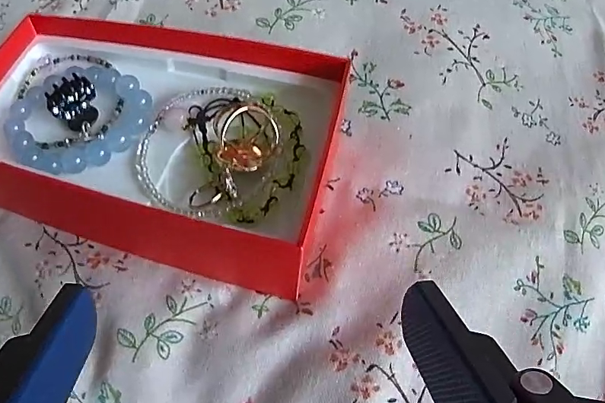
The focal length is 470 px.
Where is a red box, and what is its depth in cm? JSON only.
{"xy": [237, 255], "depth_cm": 17.3}
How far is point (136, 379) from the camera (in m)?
0.18
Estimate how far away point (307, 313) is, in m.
0.19
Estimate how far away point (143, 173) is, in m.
0.20
